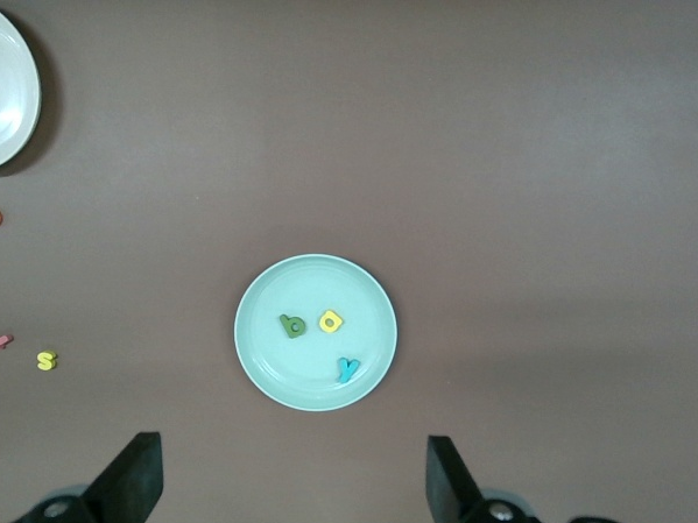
the green plate @ x=291, y=369 left/right of gripper	Left.
remaining gripper advance to the green plate @ x=291, y=369	406 millimeters.
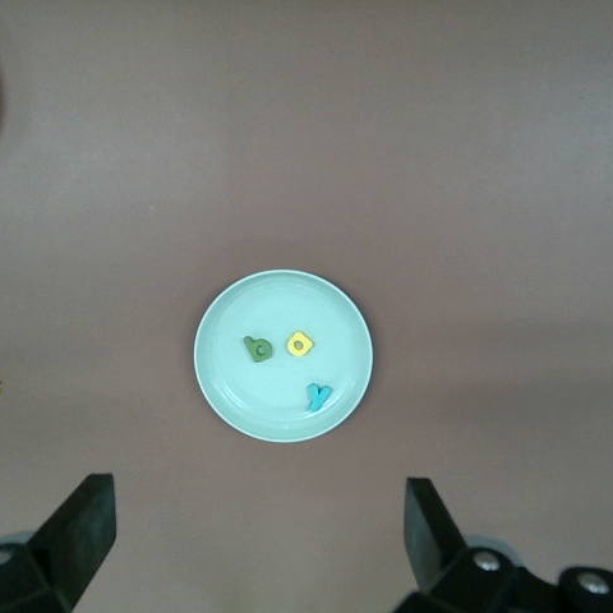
remaining gripper advance to the green plate @ x=282, y=358	403 millimeters.
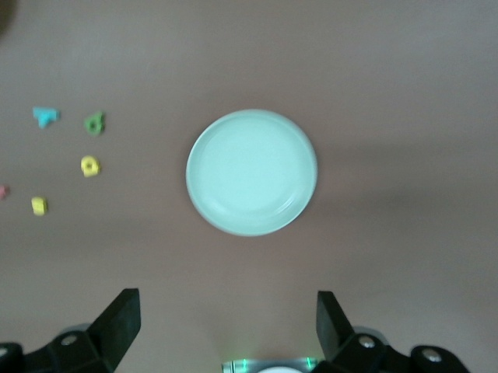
remaining gripper advance to the green plate @ x=250, y=172	324 millimeters.
